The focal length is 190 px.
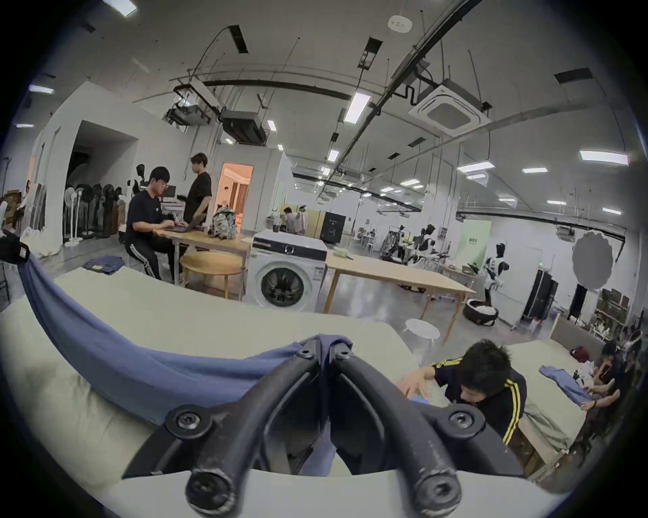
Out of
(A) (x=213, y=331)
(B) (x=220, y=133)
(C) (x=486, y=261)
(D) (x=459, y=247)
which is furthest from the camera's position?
(B) (x=220, y=133)

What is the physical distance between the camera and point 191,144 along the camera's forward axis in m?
4.400

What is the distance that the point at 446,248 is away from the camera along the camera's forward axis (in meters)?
5.831

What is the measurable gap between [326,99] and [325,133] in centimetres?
250.0

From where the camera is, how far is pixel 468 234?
4.057m

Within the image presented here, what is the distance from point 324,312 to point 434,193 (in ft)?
20.243

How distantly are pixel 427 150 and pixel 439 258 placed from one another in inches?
153.95

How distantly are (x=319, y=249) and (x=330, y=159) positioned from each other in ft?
21.932

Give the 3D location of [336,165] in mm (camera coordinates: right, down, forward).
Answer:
(526, -3993, 7563)

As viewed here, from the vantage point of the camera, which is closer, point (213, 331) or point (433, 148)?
point (213, 331)

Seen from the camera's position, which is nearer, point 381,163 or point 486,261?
point 486,261

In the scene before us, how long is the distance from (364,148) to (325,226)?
433.0 centimetres

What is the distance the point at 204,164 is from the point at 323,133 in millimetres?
7183

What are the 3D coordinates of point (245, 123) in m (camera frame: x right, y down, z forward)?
(-2.132, -3.674, 4.065)

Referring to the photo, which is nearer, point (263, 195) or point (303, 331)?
point (303, 331)

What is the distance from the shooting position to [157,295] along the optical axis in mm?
714

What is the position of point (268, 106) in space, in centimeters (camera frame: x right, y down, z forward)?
(-211.4, -580.4, 561.1)

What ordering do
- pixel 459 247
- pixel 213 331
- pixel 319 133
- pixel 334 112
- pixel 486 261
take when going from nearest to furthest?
pixel 213 331 → pixel 486 261 → pixel 459 247 → pixel 334 112 → pixel 319 133

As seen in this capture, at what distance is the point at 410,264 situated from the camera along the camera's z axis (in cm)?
420.4

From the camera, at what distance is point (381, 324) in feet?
3.420

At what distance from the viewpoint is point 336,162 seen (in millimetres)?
7679

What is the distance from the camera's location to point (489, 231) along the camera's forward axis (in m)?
3.326

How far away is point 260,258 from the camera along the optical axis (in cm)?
140.6
